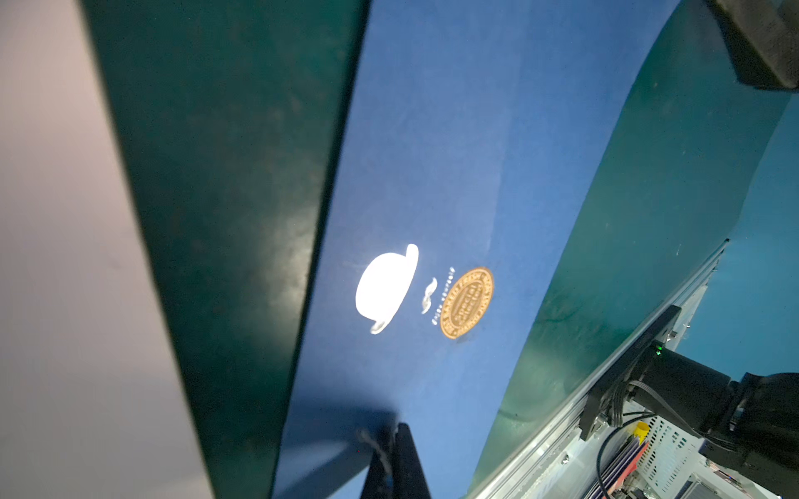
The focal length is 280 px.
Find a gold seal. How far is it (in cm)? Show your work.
Location: (467, 300)
Endpoints: (446, 336), (486, 268)
Span in pixels = √((486 − 446)² + (336 − 268)²) = 79 px
True span ≈ 2.5 cm
Distance from the camera = focal length × true span / span in pixels = 280 × 2.5 / 79 = 8.9 cm
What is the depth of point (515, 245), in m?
0.097
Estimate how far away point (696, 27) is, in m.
0.117
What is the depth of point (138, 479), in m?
0.055
